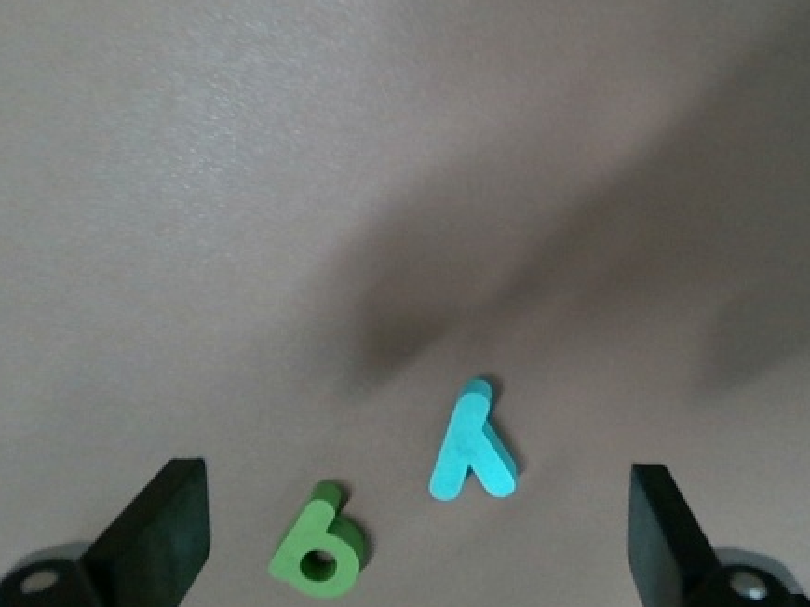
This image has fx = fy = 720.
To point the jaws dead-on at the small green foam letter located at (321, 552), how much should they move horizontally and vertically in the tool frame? 3.4 cm left, 4.6 cm down
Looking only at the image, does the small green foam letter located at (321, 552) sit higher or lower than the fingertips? Lower
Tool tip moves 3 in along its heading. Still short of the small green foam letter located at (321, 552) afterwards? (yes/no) No
